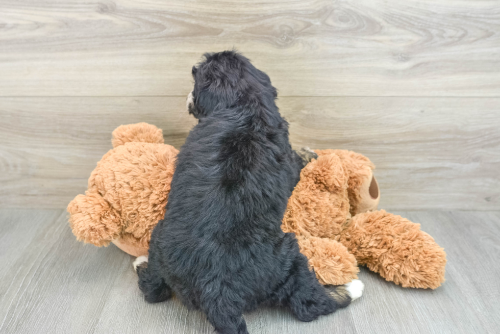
Query: Length of the brown teddy bear at pixel (307, 214) (longest side)? Use a full sentence.
Result: A ruler laid along the brown teddy bear at pixel (307, 214) would read about 44.0cm.
Query: What's the depth of the brown teddy bear at pixel (307, 214) in this frame? Use a full sentence.
Result: The camera depth at the brown teddy bear at pixel (307, 214) is 58.5cm.
